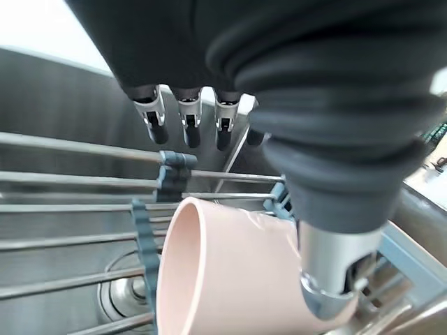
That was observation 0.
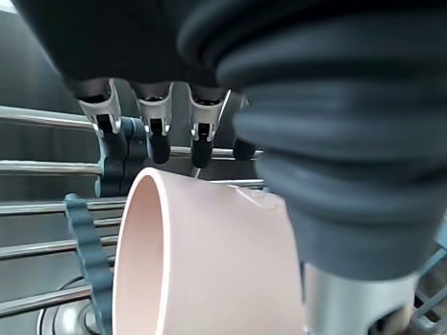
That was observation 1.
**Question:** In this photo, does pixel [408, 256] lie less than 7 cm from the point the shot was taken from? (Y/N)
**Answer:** Y.

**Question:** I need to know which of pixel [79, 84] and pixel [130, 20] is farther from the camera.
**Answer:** Pixel [79, 84].

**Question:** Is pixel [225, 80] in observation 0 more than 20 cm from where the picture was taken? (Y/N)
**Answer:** N.

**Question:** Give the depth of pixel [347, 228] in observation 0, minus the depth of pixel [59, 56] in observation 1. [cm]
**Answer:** -2.8 cm.

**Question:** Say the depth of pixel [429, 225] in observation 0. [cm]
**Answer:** 42.9 cm.

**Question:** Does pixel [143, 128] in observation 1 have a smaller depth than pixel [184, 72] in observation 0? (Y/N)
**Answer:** N.

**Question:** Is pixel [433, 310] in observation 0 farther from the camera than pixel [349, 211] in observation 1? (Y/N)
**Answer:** Y.

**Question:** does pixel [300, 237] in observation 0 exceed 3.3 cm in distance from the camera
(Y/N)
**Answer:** Y.

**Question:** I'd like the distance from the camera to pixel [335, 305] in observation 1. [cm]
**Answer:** 6.3 cm.

